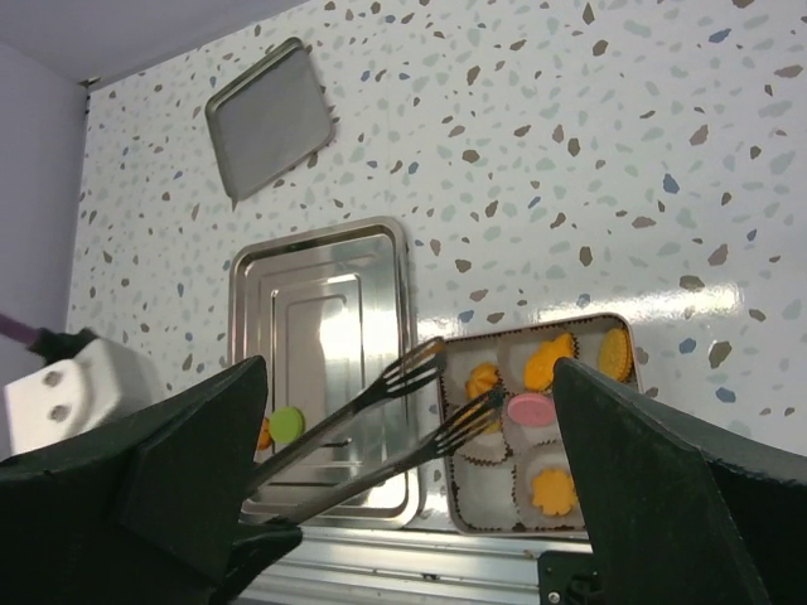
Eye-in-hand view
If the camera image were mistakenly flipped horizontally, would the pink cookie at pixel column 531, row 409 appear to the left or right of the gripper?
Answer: left
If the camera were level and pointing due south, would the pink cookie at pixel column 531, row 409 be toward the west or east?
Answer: west
